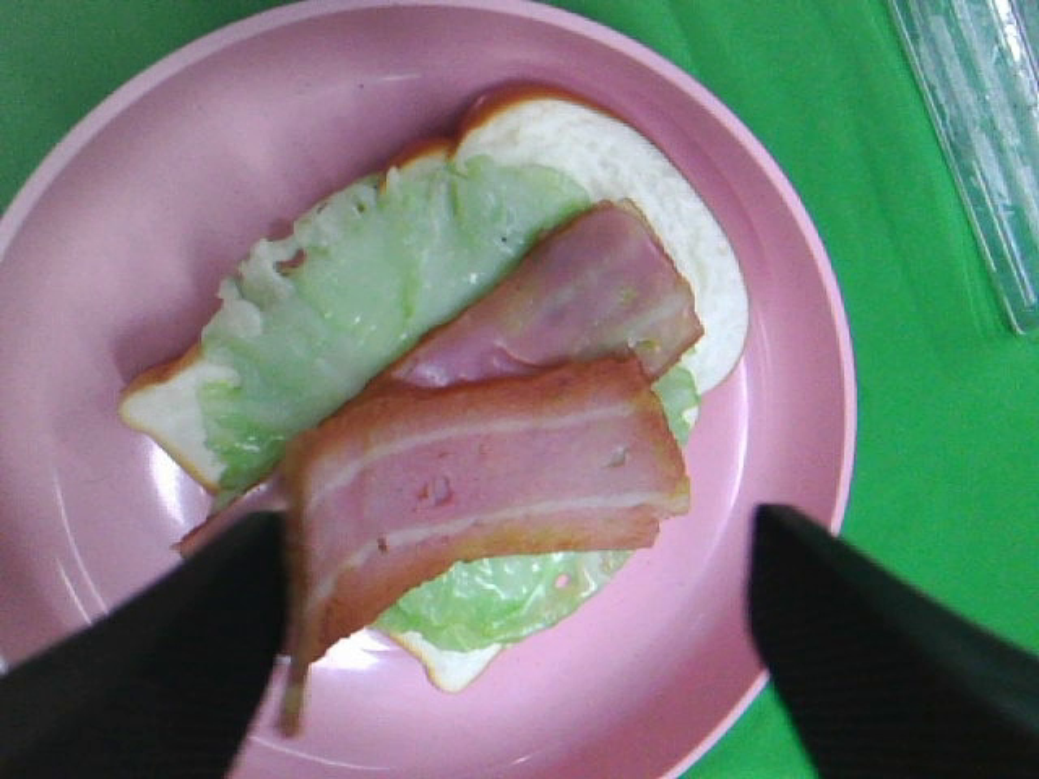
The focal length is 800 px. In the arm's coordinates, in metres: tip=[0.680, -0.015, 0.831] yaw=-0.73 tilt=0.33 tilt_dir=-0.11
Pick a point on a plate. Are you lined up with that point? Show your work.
Plate: pixel (294, 101)
Where the gripper would land: (435, 445)
Gap right in the image ≈ -0.028 m
Gap up in the image ≈ 0.076 m
Image right, in the arm's axes = (cos(yaw), sin(yaw)) = (cos(-0.73), sin(-0.73)) = (0.745, -0.667)
Image up, in the arm's axes = (-sin(yaw), cos(yaw)) = (0.667, 0.745)
Move = gap right * image right + gap up * image up = -0.028 * (0.745, -0.667) + 0.076 * (0.667, 0.745) = (0.030, 0.075) m
New position = tip + move = (0.680, -0.015) + (0.030, 0.075) = (0.710, 0.060) m
Distance to move = sqrt(0.030^2 + 0.075^2) = 0.081 m
Lined up (within 0.02 m)? 0.081 >= 0.02, so no
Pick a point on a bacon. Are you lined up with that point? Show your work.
Bacon: pixel (419, 479)
Where the gripper would land: (435, 445)
Gap right in the image ≈ -0.004 m
Gap up in the image ≈ -0.008 m
Image right, in the arm's axes = (cos(yaw), sin(yaw)) = (cos(-0.73), sin(-0.73)) = (0.745, -0.667)
Image up, in the arm's axes = (-sin(yaw), cos(yaw)) = (0.667, 0.745)
Move = gap right * image right + gap up * image up = -0.004 * (0.745, -0.667) + (-0.008) * (0.667, 0.745) = (-0.008, -0.003) m
New position = tip + move = (0.680, -0.015) + (-0.008, -0.003) = (0.672, -0.018) m
Distance to move = sqrt((-0.008)^2 + (-0.003)^2) = 0.009 m
Lined up (within 0.02 m)? 0.009 < 0.02, so yes
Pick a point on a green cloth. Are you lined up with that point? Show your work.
Green cloth: pixel (814, 72)
Where the gripper would land: (435, 445)
Gap right in the image ≈ 0.113 m
Gap up in the image ≈ 0.092 m
Image right, in the arm's axes = (cos(yaw), sin(yaw)) = (cos(-0.73), sin(-0.73)) = (0.745, -0.667)
Image up, in the arm's axes = (-sin(yaw), cos(yaw)) = (0.667, 0.745)
Move = gap right * image right + gap up * image up = 0.113 * (0.745, -0.667) + 0.092 * (0.667, 0.745) = (0.146, -0.007) m
New position = tip + move = (0.680, -0.015) + (0.146, -0.007) = (0.826, -0.022) m
Distance to move = sqrt(0.146^2 + (-0.007)^2) = 0.146 m
Lined up (within 0.02 m)? 0.146 >= 0.02, so no
